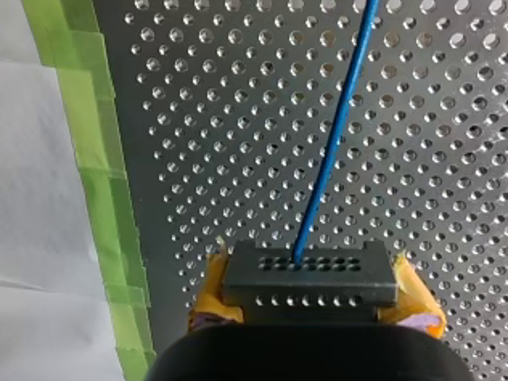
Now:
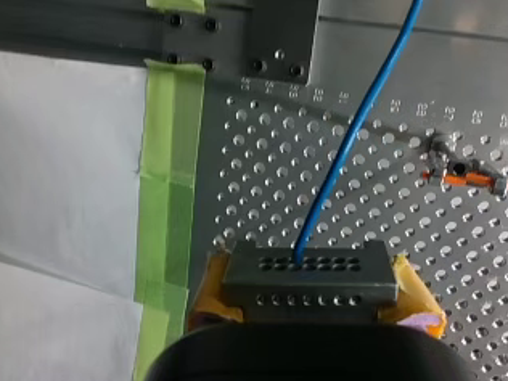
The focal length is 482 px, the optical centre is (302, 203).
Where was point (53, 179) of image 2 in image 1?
out of view
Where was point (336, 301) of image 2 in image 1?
moved
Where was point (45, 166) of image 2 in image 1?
out of view
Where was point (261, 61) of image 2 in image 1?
out of view
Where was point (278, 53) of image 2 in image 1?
out of view
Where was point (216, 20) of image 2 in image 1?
out of view
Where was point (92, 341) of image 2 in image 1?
[16, 131]
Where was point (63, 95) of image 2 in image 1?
out of view
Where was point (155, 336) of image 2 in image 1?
[84, 108]
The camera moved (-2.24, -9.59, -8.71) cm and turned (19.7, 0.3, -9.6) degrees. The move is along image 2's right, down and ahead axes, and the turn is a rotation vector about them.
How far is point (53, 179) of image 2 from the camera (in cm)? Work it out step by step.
Same point in image 1: out of view, so can't triangulate
Estimated depth ≈ 44.4 cm
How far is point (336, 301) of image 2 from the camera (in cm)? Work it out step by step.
Same point in image 1: it moved, so can't triangulate
Estimated depth ≈ 11.6 cm
